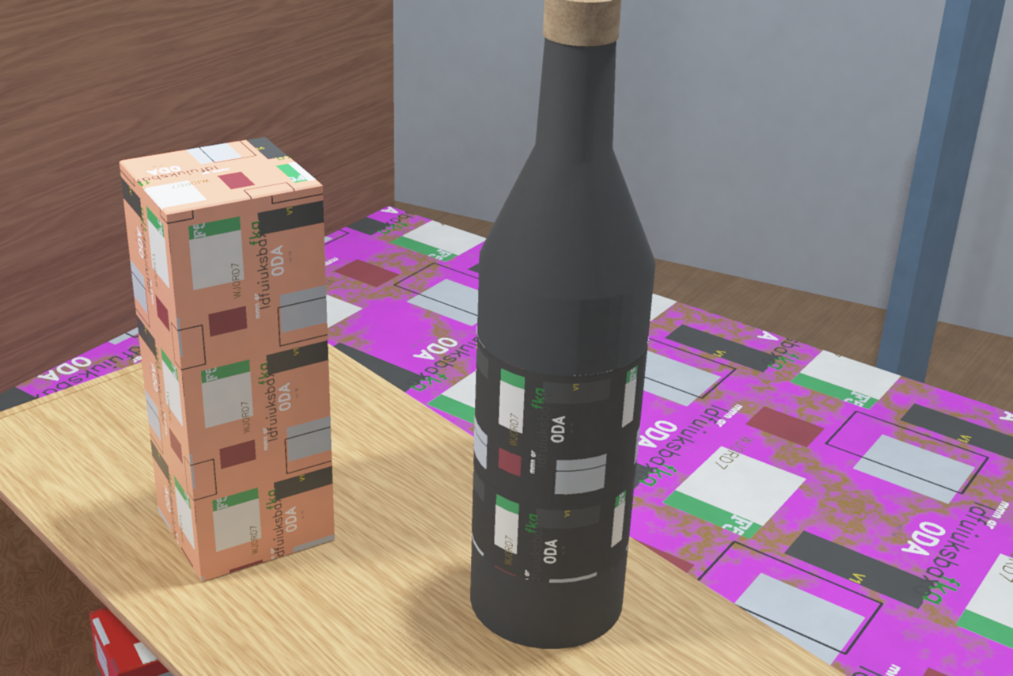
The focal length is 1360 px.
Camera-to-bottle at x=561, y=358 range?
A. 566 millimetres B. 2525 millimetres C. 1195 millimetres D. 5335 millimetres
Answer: A
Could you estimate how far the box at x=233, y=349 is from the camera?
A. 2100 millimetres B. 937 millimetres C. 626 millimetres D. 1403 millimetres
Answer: C
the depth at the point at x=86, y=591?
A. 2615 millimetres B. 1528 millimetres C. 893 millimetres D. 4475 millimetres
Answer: C
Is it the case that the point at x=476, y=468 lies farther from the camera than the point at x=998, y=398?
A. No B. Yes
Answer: A
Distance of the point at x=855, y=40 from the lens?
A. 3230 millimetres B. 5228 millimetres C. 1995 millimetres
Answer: A
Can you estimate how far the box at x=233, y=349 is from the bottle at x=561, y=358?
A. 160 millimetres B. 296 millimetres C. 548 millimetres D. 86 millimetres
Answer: A
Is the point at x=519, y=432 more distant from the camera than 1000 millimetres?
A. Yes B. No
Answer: B
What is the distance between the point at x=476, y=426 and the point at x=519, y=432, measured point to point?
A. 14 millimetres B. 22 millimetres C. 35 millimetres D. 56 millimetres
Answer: C
